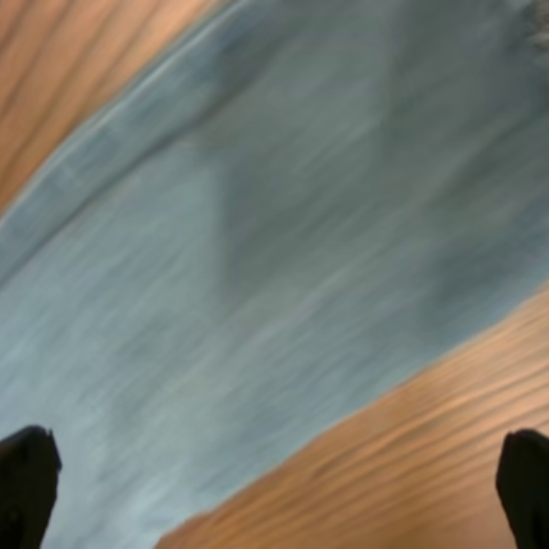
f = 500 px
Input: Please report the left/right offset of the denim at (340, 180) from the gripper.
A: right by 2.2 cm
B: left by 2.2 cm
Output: A
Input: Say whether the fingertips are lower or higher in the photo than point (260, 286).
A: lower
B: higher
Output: A
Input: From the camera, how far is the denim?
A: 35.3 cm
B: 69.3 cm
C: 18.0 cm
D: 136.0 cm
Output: C
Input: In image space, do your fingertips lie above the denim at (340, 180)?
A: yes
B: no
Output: B
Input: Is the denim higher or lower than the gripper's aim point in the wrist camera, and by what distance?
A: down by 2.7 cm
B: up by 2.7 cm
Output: B
